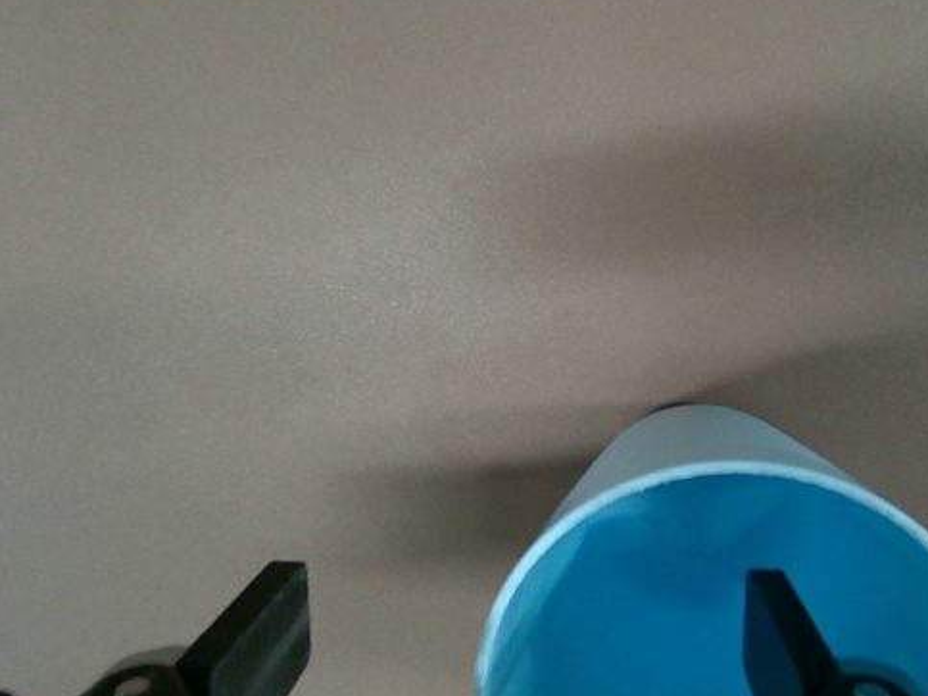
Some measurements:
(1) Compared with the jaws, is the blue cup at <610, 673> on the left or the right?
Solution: Right.
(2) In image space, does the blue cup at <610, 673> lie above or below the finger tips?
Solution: Below.
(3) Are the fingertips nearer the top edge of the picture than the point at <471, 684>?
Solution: Yes.
